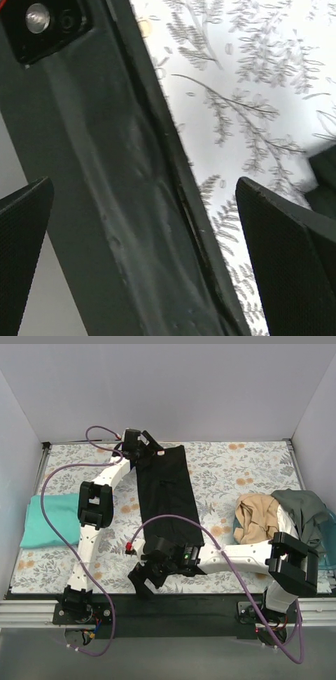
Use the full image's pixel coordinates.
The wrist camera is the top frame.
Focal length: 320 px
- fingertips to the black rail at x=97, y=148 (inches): 3
